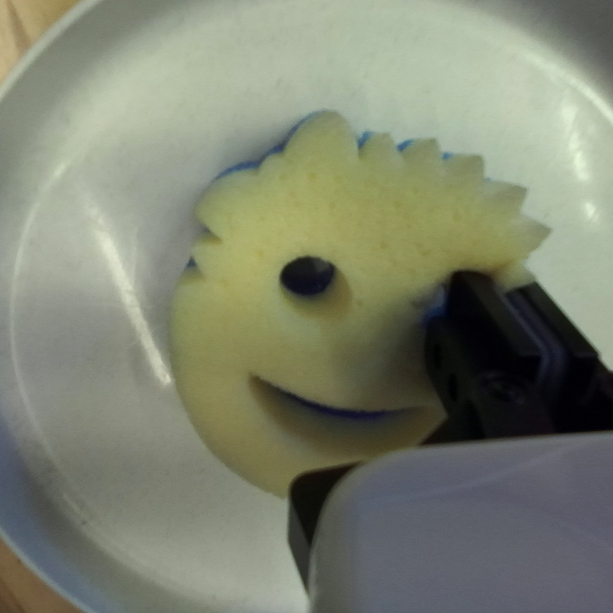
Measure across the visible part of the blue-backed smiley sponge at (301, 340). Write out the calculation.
True size ≈ 10.1 cm
Opposite edges: (225, 463), (426, 139)
Size in the image = √((426 − 225)² + (463 − 139)²) = 381 px
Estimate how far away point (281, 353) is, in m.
0.159
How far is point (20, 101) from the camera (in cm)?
15.2
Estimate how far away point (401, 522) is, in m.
0.069
